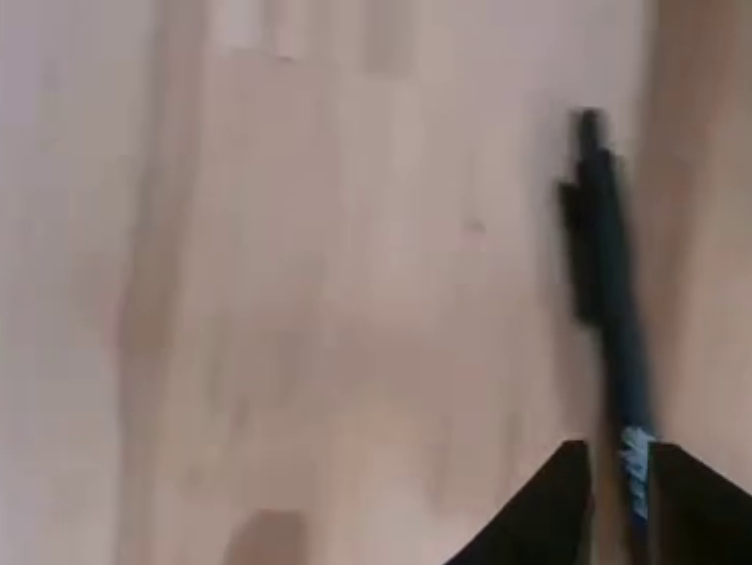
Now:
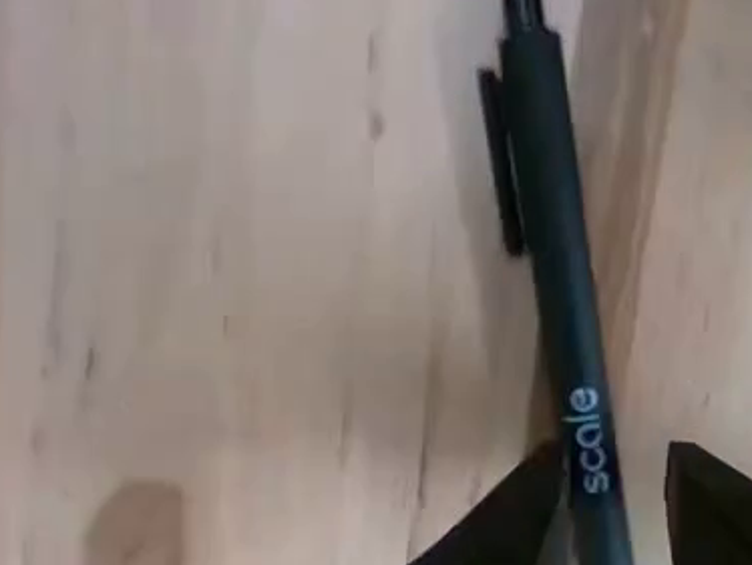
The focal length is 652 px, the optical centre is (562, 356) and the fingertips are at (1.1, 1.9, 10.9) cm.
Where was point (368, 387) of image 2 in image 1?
[461, 438]
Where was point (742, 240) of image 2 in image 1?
out of view
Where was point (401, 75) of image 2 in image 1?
[494, 186]
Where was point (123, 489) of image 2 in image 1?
[257, 516]
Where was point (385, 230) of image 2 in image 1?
[479, 308]
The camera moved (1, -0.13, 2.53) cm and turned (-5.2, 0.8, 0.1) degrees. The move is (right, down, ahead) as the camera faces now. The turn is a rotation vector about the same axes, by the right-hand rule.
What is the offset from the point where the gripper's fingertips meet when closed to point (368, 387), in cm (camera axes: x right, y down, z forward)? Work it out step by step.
In image 1: (461, 438)
Lens distortion: small
Corrected for the turn = (461, 438) rotated by (5.2, -0.8, -0.1) degrees = (453, 379)
Disparity in x = 453 - 368 = 85 px
Pixels from centre = 453 - 562 = -109 px
Depth = (focal length · move right - pixels from centre · move ahead) / disparity = (652 · 1 - (-109) · 2.53) / 85 = (652 - (-275.77)) / 85 = 927.77 / 85 = 10.9 cm
Right of the camera = (x - centre x) · depth / focal length = (368 - 562) · 10.9 / 652 = -3.2 cm
Down from the camera = (y - centre y) · depth / focal length = (387 - 356) · 10.9 / 652 = 0.5 cm
Offset = (right, down, depth) - fingertips = (-3.2, 0.5, 10.9) - (1.1, 1.9, 10.9) = (-4.3, -1.4, 0.0) cm
Would the fingertips close on that exact spot? maybe
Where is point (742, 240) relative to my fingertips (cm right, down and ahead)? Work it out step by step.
In image 1: out of view, so can't triangulate
Depth ≈ 11.1 cm
Right of the camera = (x - centre x) · depth / focal length = (742 - 562) · 11.1 / 652 = 3.1 cm
Down from the camera = (y - centre y) · depth / focal length = (240 - 356) · 11.1 / 652 = -2.0 cm
Offset = (right, down, depth) - fingertips = (3.1, -2.0, 11.1) - (1.1, 1.9, 10.9) = (2.0, -3.9, 0.2) cm
Would the fingertips close on that exact spot? no
